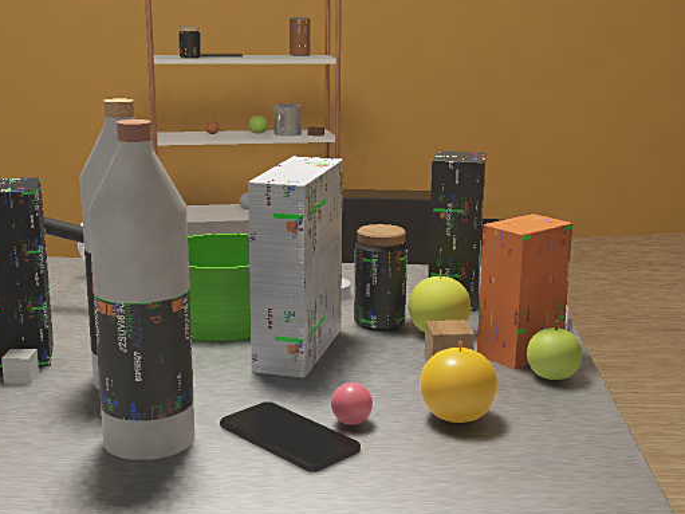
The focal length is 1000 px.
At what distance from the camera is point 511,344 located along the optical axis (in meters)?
1.16

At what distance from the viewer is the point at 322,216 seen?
3.796 feet

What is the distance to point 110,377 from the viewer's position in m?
0.93

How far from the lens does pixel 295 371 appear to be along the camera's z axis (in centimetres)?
113.6

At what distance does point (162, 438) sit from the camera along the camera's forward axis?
3.093 feet

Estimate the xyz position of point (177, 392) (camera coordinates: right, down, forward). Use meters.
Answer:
(-0.155, 0.127, 0.942)

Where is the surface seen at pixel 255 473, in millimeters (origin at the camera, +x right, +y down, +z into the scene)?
(-80, 198, 919)

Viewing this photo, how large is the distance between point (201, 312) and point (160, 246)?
354 mm

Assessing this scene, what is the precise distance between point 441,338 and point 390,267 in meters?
0.15

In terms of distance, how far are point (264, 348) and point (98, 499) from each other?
0.31 metres

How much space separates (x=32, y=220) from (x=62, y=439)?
0.27 meters

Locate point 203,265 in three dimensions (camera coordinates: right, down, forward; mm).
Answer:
(-192, 11, 1385)

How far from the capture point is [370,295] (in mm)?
1273

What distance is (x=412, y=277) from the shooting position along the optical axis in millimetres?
1522

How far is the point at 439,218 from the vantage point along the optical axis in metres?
1.34

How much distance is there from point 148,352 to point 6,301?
299mm

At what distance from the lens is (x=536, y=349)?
1118 millimetres
